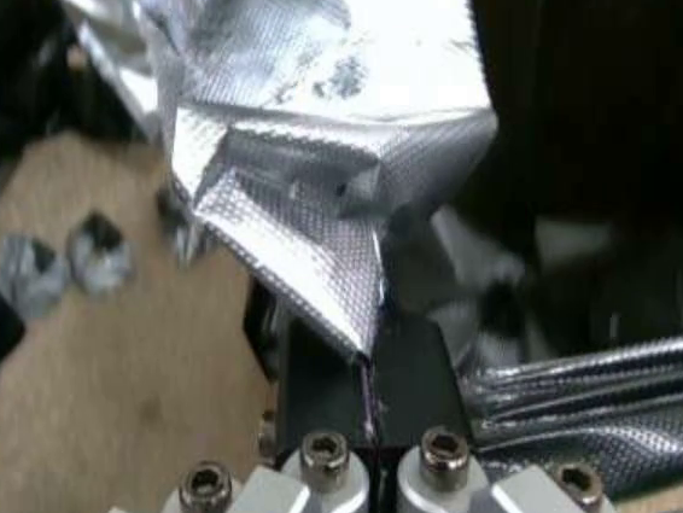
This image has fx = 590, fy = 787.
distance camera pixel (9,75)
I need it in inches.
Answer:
17.5 inches
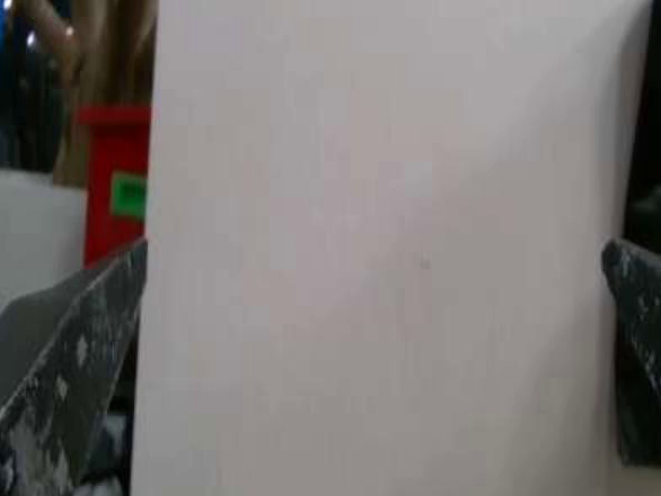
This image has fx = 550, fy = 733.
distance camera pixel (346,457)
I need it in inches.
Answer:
20.2 inches
